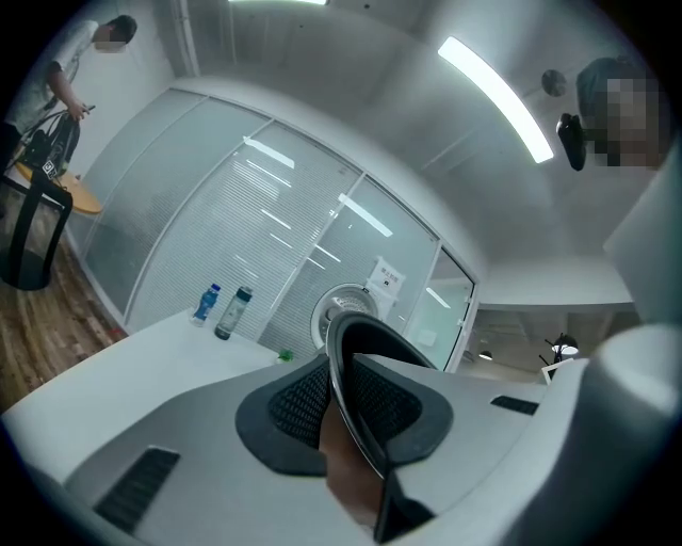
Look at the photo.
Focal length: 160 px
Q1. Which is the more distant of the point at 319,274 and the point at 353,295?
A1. the point at 319,274

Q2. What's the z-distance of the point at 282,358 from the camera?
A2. approximately 67.4 centimeters

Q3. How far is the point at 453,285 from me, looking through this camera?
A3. approximately 173.8 centimeters

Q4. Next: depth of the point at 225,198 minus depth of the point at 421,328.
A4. approximately -53.7 centimeters

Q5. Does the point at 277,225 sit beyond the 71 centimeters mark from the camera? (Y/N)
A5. Y

